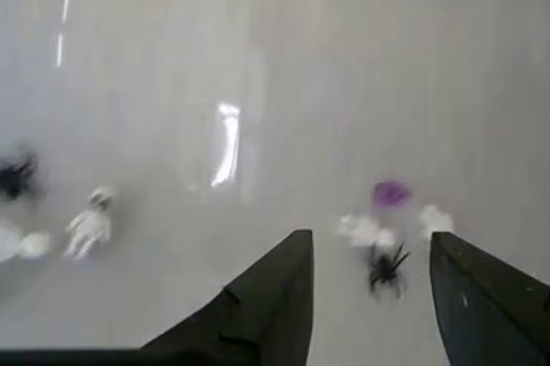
Should a person facing the camera turn left to look at the black spider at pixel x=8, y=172?
A) yes B) no
B) no
Should a hand pushing the white skeleton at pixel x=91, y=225 toward the gripper rest on its right side, camera's view?
A) yes B) no
B) no
If the photo were rotated 180 degrees, which side would the white skeleton end up on, right or left?
A) left B) right
B) right
To centre the black spider, which direction would be productive to pan, left or right?
A) right B) left
B) left
